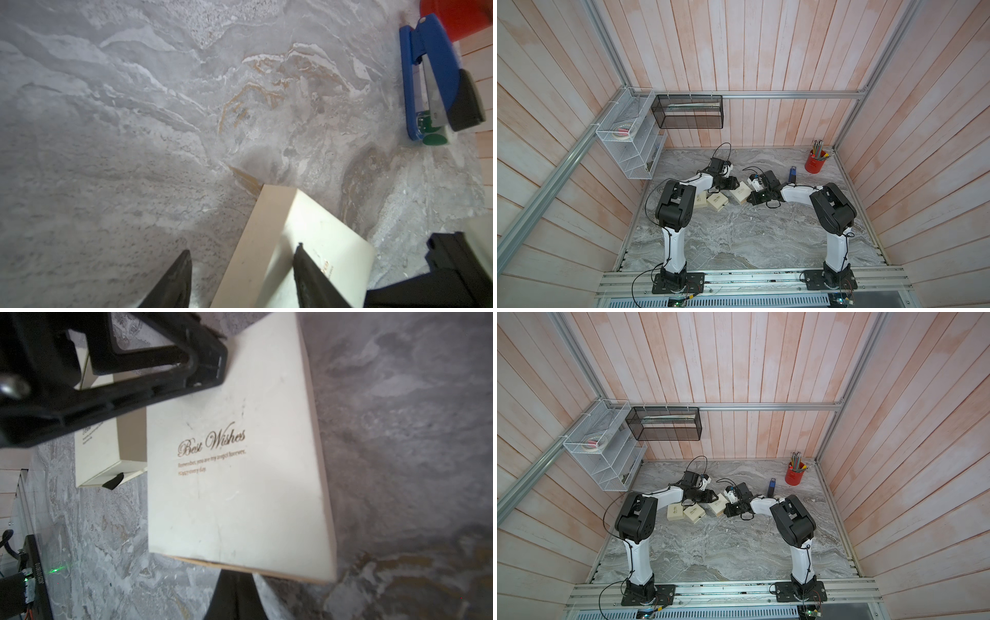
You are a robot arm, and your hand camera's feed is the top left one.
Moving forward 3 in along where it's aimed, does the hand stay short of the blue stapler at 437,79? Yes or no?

Yes.

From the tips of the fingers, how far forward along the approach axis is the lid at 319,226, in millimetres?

11 mm forward.

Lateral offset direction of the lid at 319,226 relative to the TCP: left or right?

Right, as far as I can tell.

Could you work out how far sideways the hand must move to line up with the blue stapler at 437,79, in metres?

Around 0.250 m right.

